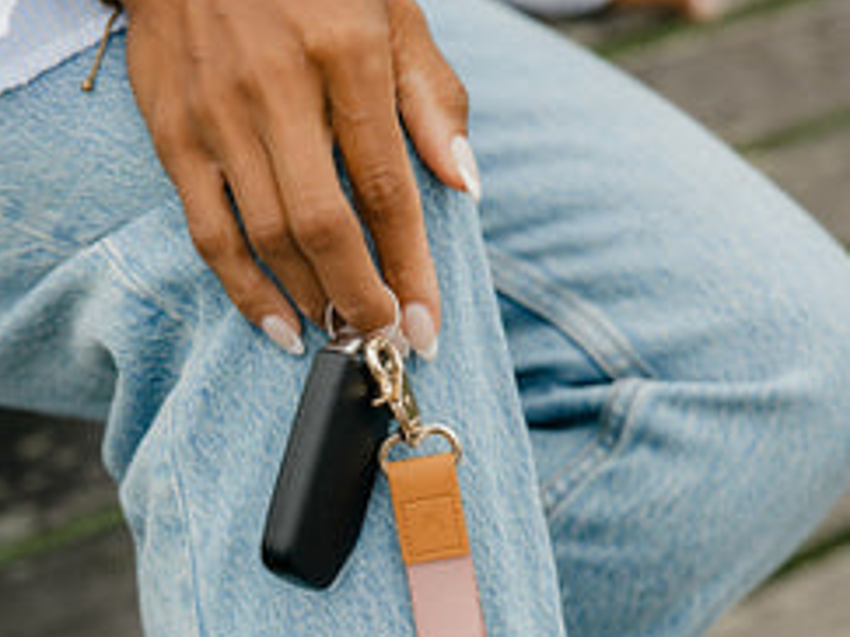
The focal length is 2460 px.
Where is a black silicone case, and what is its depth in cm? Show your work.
Location: (327, 470)
Endpoints: (299, 582), (351, 344)
Apparent span = sqrt((351 - 299)^2 + (582 - 344)^2) = 244 px
Physical span: about 7.2 cm
Depth = focal length * physical span / apparent span = 2460 * 7.2 / 244 = 72.6 cm
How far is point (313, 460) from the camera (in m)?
0.722
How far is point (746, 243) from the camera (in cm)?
85.6
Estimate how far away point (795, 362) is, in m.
0.848
